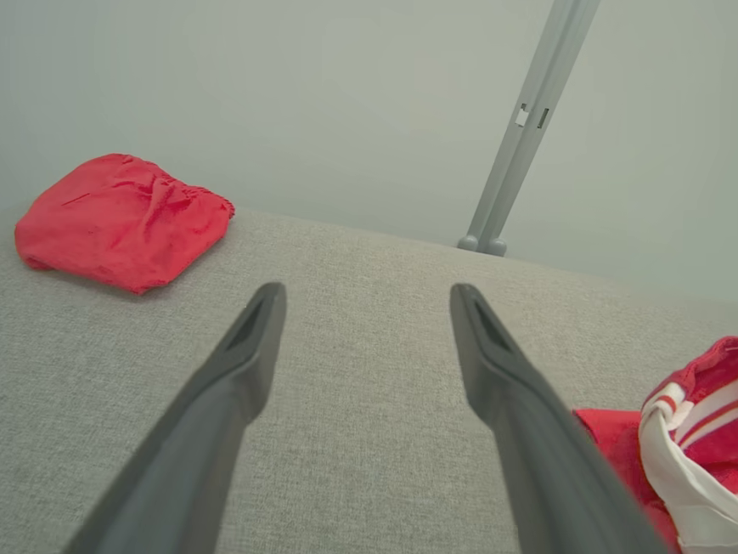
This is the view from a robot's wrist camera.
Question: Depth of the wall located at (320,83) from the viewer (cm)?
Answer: approx. 63 centimeters

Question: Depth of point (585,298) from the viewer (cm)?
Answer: approx. 44 centimeters

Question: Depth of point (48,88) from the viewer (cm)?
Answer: approx. 60 centimeters

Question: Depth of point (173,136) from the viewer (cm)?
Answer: approx. 65 centimeters

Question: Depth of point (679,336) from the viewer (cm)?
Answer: approx. 42 centimeters

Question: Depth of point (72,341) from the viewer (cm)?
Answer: approx. 25 centimeters

